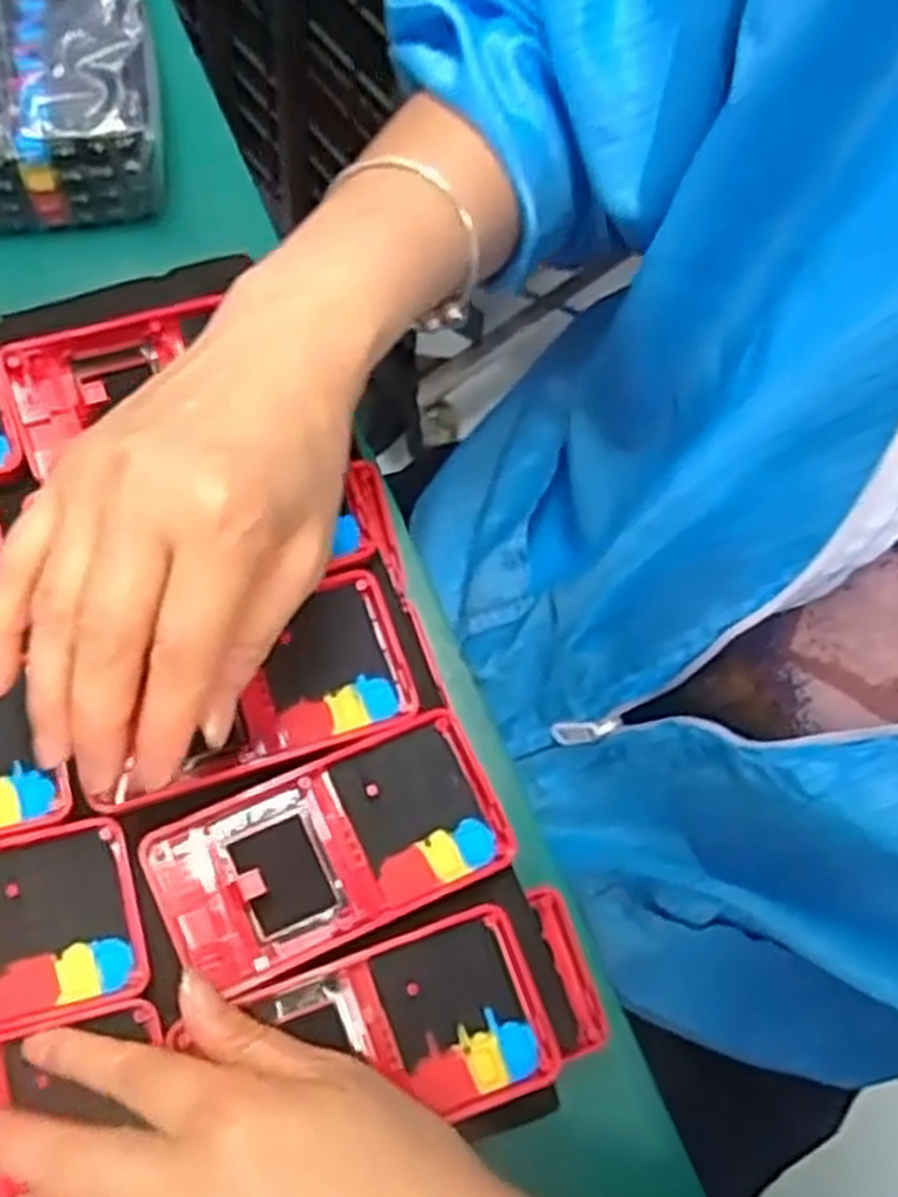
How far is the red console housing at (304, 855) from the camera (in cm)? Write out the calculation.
Edges: (166, 930), (489, 784)
True span ≈ 12.4 cm
Apparent span = √((489 − 166)² + (930 − 784)²) = 354 px
Focal length ≈ 1030 px
Distance from the camera = focal length × true span / apparent span = 1030 × 12.4 / 354 = 36.1 cm
